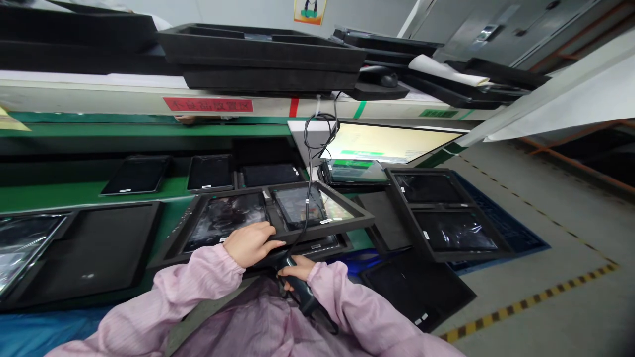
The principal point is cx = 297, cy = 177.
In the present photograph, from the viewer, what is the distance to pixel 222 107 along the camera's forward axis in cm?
29.8

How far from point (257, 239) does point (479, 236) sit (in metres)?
0.789

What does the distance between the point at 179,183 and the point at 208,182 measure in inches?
4.37

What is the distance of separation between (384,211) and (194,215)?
2.106 ft

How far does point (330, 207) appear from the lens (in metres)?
0.432

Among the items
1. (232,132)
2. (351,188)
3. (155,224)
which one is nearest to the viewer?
(155,224)

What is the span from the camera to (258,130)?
99.1 centimetres

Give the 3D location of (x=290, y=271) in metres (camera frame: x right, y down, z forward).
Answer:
(-0.015, 0.259, 0.327)

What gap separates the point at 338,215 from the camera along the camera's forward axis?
0.397 m

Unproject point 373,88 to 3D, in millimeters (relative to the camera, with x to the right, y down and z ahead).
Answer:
(175, -272, 361)

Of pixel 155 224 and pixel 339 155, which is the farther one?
pixel 339 155

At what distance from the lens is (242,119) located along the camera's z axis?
1038 millimetres

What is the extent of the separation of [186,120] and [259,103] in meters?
0.867

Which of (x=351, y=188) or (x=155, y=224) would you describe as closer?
(x=155, y=224)

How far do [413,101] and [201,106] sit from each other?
49.1 centimetres

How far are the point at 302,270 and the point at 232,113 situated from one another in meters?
0.446

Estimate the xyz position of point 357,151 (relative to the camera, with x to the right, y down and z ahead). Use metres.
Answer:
(0.248, -0.141, 0.651)

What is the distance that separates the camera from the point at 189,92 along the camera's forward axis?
269 mm

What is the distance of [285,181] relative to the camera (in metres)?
0.689

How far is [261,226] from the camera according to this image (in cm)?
29.2

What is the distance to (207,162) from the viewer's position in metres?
0.730

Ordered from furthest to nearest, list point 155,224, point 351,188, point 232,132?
point 232,132 > point 351,188 > point 155,224
